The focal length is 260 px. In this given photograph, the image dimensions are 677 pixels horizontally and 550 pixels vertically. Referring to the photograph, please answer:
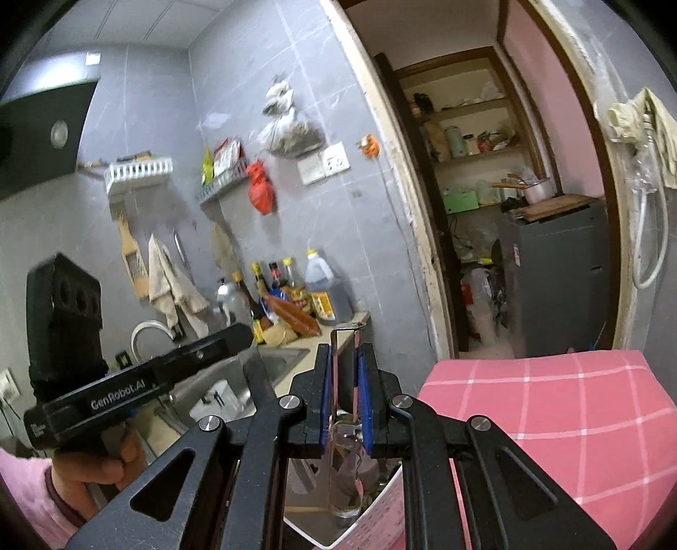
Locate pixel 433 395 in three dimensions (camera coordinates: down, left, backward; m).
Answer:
(0.194, -0.164, -0.412)

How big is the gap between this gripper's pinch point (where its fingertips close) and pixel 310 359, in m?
0.58

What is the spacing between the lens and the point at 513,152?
4.716ft

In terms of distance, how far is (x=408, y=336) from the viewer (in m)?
0.84

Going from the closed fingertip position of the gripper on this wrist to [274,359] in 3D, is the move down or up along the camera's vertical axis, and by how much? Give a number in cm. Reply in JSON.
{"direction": "down", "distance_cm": 19.0}

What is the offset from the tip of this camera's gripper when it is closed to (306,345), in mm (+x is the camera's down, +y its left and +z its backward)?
(143, 101, -634)

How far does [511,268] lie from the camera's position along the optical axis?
1.15 metres

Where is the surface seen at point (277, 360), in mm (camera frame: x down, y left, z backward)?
(225, 190, -747)

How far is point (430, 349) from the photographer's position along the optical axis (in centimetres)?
83.0

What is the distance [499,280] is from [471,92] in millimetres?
1434

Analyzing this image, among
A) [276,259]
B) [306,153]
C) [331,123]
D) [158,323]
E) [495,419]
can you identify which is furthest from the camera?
[276,259]

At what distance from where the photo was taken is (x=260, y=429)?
6.4 centimetres

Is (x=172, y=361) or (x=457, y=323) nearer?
(x=172, y=361)

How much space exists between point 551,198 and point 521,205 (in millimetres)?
340

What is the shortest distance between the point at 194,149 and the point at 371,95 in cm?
78.9

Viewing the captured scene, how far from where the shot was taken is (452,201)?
1.64m

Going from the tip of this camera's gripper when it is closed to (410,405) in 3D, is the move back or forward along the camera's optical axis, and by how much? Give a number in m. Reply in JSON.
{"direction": "back", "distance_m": 0.054}

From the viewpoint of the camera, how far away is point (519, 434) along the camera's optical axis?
25.5cm

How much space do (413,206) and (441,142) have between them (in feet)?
4.43

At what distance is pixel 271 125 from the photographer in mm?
688

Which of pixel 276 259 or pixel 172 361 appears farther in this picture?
pixel 276 259

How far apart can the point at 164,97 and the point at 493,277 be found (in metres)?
2.13

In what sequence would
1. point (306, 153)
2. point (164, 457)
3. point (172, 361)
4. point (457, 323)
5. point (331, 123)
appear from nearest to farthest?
point (164, 457), point (172, 361), point (331, 123), point (306, 153), point (457, 323)

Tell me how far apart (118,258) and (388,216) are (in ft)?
2.90

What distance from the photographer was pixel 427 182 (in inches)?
54.54

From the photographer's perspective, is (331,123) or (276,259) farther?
(276,259)

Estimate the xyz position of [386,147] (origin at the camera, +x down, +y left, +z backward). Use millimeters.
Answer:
(-393, -132, -660)
